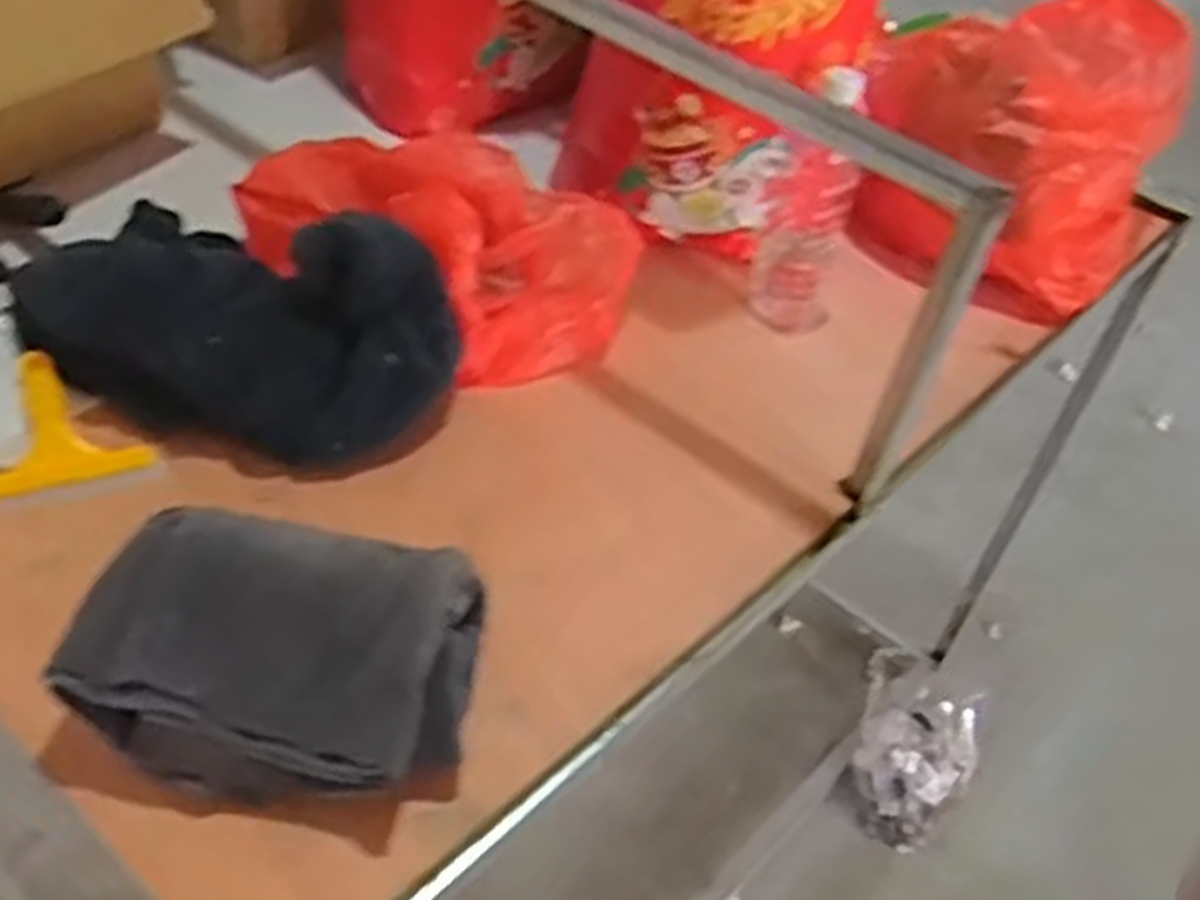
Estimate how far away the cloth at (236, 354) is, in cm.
94.9
